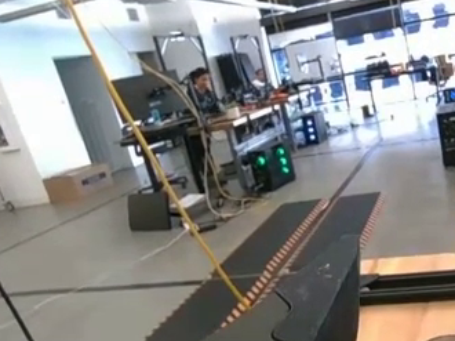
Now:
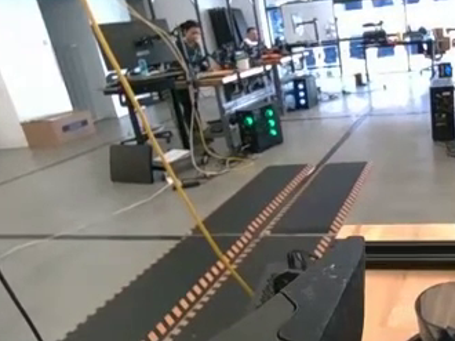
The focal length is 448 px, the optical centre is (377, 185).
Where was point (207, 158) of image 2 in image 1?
[222, 200]
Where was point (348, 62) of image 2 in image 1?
[354, 95]
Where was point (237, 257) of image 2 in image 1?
[258, 298]
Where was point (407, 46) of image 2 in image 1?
[411, 75]
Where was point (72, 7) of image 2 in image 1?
[87, 66]
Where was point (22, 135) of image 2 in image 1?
[44, 192]
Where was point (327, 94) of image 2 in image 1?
[336, 128]
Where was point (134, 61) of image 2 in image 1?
[147, 112]
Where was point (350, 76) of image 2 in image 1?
[358, 109]
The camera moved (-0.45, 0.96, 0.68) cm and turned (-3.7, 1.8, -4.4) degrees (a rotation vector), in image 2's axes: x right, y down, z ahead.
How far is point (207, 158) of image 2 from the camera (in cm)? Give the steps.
Same point in image 1: (222, 200)
Lens distortion: small
With the camera's turn undone = (222, 200) rotated by (3.7, -1.8, 4.4) degrees = (206, 158)
Shift in x = 206 - 207 = -1 px, too small to triangulate
Depth ≈ 488.3 cm
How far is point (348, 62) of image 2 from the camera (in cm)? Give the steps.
Same point in image 1: (354, 95)
Lens distortion: small
With the camera's turn undone = (354, 95) rotated by (3.7, -1.8, 4.4) degrees = (348, 62)
Shift in x = 348 - 348 = 0 px, too small to triangulate
Depth ≈ 599.9 cm
